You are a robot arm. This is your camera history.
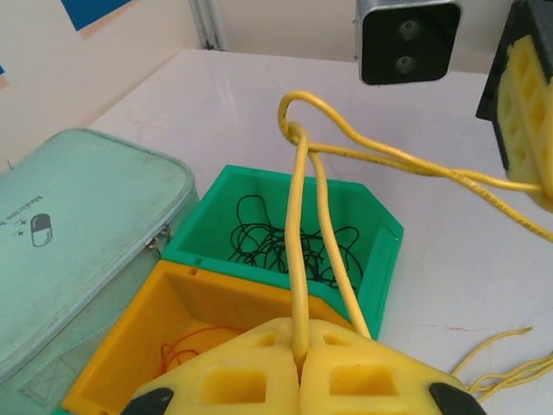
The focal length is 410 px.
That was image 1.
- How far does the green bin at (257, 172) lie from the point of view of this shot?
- 39.8 centimeters
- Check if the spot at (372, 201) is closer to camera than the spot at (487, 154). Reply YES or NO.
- YES
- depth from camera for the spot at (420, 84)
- 60.0 centimeters
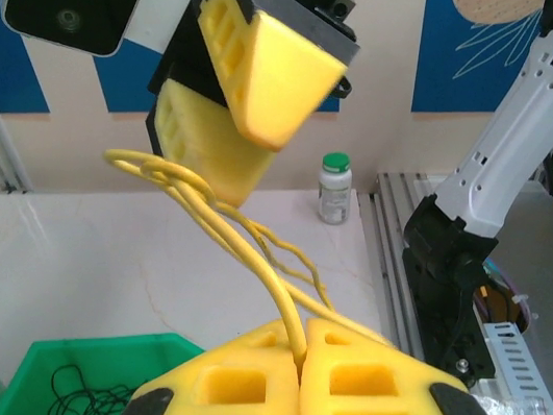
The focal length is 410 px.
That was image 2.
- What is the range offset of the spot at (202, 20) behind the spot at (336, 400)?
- 8.4 centimeters
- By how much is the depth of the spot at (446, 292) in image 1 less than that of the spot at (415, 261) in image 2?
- 18.8 centimeters
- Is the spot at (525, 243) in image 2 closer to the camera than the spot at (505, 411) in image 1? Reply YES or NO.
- NO
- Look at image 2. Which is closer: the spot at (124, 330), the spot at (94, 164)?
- The spot at (124, 330)
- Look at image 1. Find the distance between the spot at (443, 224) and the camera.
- 41.7 centimeters
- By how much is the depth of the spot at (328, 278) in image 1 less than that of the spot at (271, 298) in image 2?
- 15.0 centimeters
